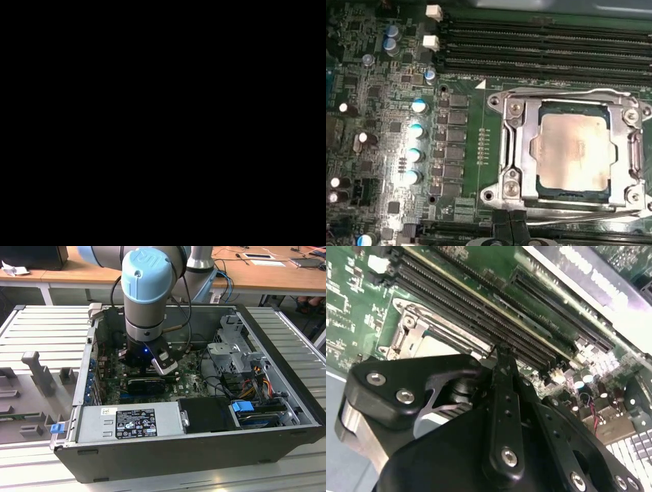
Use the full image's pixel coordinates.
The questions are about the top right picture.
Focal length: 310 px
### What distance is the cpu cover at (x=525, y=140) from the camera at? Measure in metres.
The camera is 0.181 m from the cpu cover at (x=525, y=140).

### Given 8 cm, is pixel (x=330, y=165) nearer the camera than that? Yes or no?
No

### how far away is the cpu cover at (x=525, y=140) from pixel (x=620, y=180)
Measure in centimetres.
5.8 cm or so.

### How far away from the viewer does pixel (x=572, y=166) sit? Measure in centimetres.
Looks like 17.8 cm.

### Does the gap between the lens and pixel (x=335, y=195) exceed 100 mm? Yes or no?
Yes

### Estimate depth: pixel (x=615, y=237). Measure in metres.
Close to 0.177 m.

